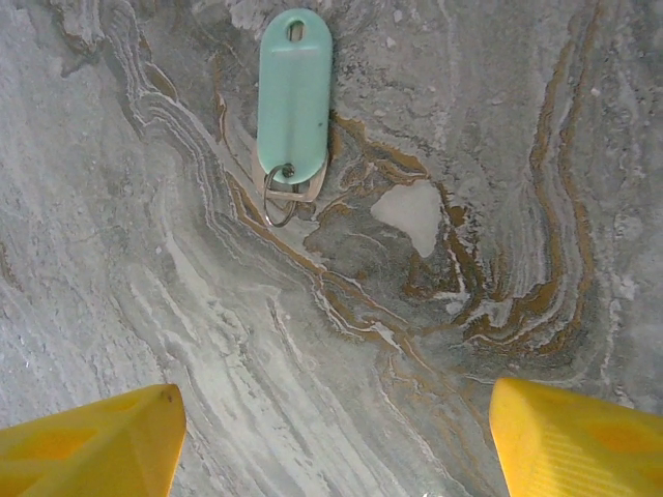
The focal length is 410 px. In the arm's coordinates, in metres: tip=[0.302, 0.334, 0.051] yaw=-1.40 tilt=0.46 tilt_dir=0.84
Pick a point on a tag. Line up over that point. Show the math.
Tag: pixel (295, 46)
Where the gripper would land: (368, 354)
Offset right in the picture ≈ -0.018 m
Offset up in the picture ≈ 0.091 m
Picture right, in the arm's axes = (cos(yaw), sin(yaw)) = (cos(-1.40), sin(-1.40)) = (0.170, -0.985)
Picture up, in the arm's axes = (-sin(yaw), cos(yaw)) = (0.985, 0.170)
Move = offset right × picture right + offset up × picture up = -0.018 × (0.170, -0.985) + 0.091 × (0.985, 0.170) = (0.087, 0.033) m
Goal = tip + move = (0.302, 0.334) + (0.087, 0.033) = (0.389, 0.367) m
Length of the move = √(0.087² + 0.033²) = 0.093 m
Lined up to begin with (within 0.02 m)? 0.093 ≥ 0.02, so no
